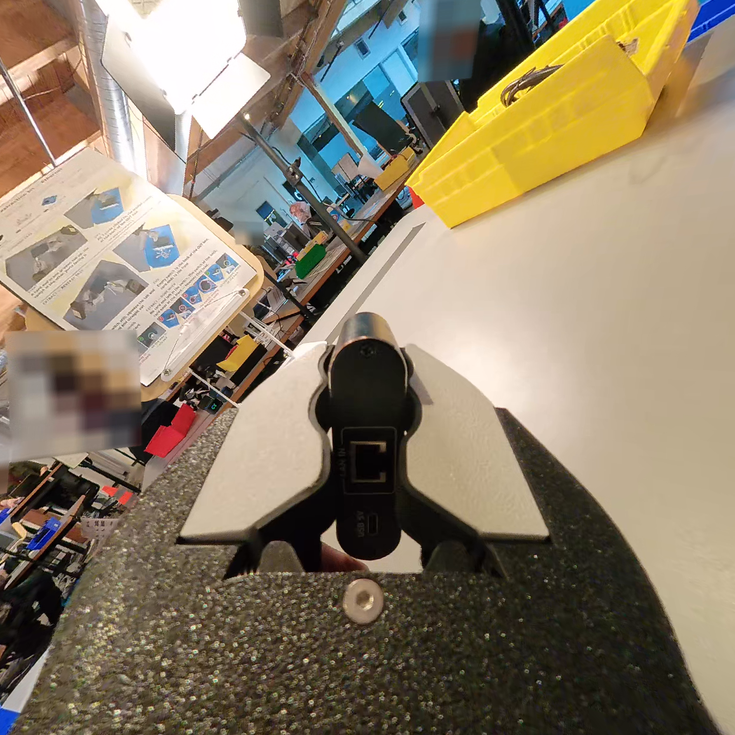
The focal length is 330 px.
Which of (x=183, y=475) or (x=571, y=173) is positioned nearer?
(x=183, y=475)

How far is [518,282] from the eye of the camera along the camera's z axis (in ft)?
1.055

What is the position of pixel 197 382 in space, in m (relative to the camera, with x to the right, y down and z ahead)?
(-1.173, 0.110, 2.290)

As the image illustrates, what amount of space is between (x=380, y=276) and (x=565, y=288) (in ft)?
1.395

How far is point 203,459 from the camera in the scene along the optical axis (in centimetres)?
7.7

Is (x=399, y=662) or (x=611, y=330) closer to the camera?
(x=399, y=662)

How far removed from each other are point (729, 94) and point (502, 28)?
206.8 centimetres

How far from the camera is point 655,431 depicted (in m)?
0.159

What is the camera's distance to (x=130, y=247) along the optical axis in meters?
0.575

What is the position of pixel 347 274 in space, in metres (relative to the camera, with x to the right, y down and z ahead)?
(-0.127, -0.589, 2.129)

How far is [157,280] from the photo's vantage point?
22.85 inches

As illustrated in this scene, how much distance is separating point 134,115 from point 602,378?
15.657ft

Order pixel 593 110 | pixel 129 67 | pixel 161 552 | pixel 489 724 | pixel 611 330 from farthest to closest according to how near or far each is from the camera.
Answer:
pixel 129 67, pixel 593 110, pixel 611 330, pixel 161 552, pixel 489 724

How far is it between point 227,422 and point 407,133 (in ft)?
10.700

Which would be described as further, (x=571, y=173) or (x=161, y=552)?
(x=571, y=173)

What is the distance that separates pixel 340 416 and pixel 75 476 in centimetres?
636.8

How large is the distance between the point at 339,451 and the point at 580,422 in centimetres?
15.7

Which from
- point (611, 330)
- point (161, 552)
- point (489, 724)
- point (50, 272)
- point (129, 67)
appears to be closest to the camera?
point (489, 724)

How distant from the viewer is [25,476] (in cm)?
448.4

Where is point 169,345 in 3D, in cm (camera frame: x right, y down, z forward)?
(-34.6, -3.8, 57.9)

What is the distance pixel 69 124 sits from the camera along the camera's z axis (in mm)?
3484

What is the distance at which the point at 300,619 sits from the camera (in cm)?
4.7

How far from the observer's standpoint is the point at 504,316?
0.987 feet
